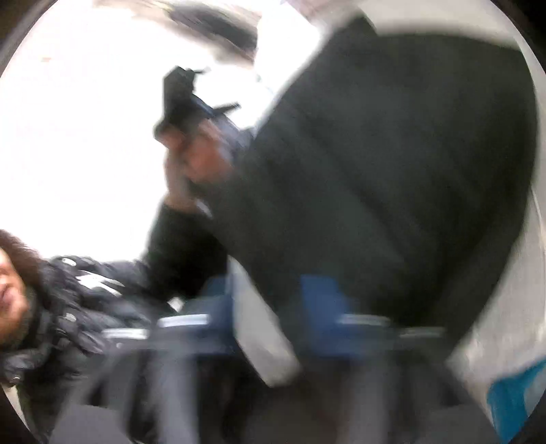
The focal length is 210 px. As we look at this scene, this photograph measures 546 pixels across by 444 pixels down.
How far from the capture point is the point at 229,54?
161.3 centimetres

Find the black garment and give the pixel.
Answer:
(392, 170)

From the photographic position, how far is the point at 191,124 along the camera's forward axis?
0.203 m

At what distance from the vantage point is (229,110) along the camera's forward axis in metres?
0.211

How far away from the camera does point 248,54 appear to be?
1741 millimetres

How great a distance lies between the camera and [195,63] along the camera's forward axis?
4.486ft

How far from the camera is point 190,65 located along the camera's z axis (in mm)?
1339

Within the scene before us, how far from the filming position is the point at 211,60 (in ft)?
4.839
